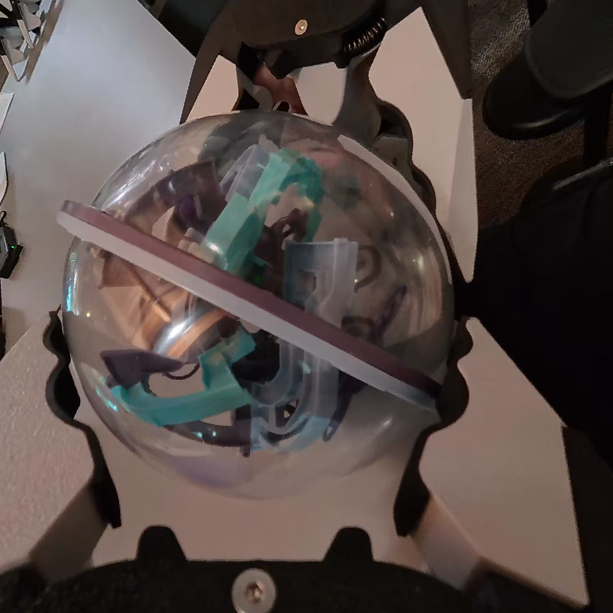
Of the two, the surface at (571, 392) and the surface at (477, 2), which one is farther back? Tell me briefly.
The surface at (477, 2) is the farther one.

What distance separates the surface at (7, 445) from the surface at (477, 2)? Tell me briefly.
Best guess: 146.6 centimeters.

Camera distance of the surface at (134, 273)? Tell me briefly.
Roughly 9.9 centimeters.

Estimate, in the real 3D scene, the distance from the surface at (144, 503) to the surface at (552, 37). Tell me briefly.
Looks like 44.2 centimeters.

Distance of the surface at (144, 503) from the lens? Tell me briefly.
The depth is 29.6 centimeters.

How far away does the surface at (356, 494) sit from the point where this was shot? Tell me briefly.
I'd say 20.8 centimeters.

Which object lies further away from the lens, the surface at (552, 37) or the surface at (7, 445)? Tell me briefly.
The surface at (552, 37) is further away.

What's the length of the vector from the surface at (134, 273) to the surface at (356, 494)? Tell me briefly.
Straight line: 17.7 centimeters.

